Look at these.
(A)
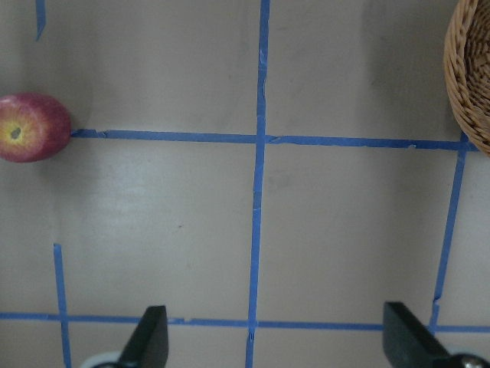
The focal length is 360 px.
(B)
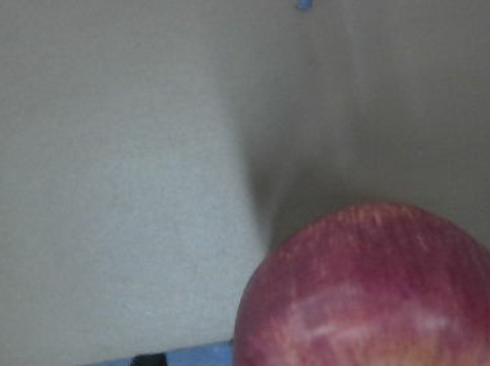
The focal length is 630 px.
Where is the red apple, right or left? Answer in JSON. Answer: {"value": "right"}
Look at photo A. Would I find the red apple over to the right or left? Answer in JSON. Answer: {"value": "left"}
